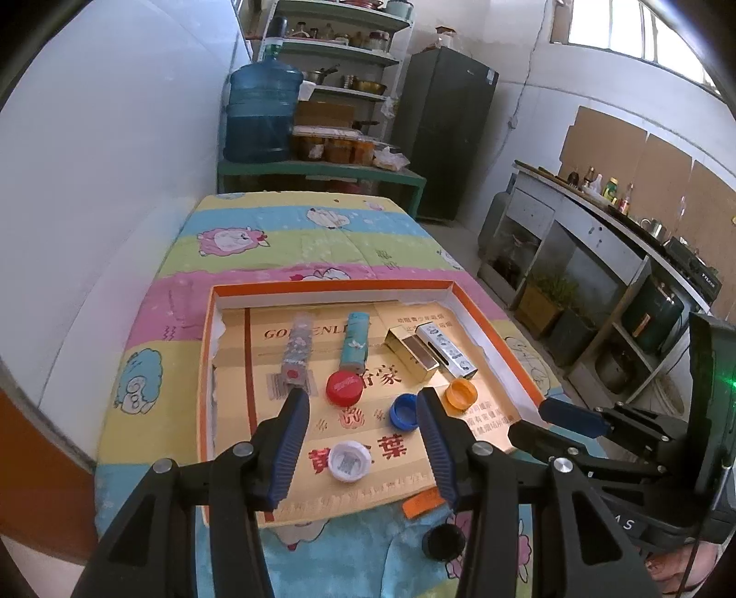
1. Need the closer of the black cap @ <444, 543> and the quilt @ <275, 221> to the camera.
the black cap
2. Give the 3D distance separating the blue cap @ <404, 411> and the black cap @ <444, 543>.
115 mm
3. Can the hand, opened 40 mm, get around the red cap @ <344, 388>?
yes
4. For the blue cap @ <404, 411> and the white cap @ <350, 460>, which is farther from the camera?
the blue cap
